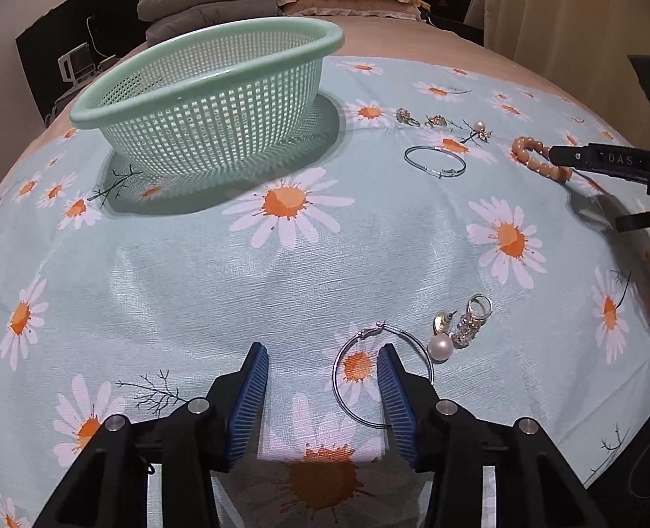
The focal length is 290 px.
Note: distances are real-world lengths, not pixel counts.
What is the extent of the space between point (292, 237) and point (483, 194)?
127mm

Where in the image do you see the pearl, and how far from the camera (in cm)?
(440,348), 11.3 cm

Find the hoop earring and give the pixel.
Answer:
(344, 387)

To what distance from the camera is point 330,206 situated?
0.151 meters

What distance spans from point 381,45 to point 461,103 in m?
0.293

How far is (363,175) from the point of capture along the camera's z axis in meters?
0.169

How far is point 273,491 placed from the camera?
0.267 ft

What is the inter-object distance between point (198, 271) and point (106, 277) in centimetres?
5.9

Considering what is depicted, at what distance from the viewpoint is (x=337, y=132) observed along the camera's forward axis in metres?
0.204

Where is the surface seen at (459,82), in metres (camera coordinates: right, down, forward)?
(0.188, -0.257, 0.319)

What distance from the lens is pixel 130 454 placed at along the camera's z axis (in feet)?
0.170

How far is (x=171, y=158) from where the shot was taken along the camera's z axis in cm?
15.2

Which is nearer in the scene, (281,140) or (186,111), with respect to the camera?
(186,111)

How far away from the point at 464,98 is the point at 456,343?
30.6 cm

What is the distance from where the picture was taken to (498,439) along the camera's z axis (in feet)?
0.201

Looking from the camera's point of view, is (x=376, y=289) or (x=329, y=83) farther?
(x=329, y=83)

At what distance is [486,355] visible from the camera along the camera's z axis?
11.2 centimetres

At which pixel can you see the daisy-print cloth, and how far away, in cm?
[369, 255], 13.6 cm

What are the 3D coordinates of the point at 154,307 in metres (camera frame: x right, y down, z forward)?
(-0.079, 0.019, 0.118)

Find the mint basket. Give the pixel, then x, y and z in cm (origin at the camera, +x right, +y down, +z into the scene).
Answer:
(208, 114), at (-6.0, -7.9, 12.9)

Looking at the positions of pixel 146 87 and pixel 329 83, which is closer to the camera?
pixel 146 87
